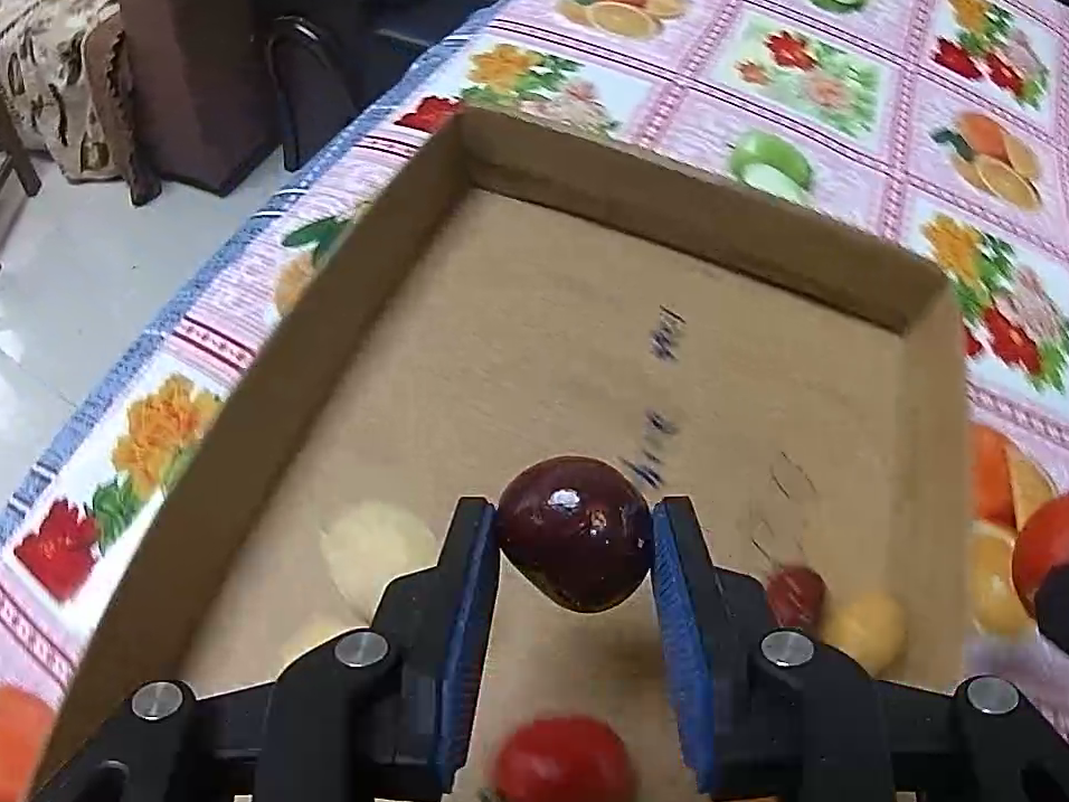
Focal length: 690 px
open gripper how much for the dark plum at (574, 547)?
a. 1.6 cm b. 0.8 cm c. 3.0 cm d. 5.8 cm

c

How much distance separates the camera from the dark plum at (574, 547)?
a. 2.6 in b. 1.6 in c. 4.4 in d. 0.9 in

c

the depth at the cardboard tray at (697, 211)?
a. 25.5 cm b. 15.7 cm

a

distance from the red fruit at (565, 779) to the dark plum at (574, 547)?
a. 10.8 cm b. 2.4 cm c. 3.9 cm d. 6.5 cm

d

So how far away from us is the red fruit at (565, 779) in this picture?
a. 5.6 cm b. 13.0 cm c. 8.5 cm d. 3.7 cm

b

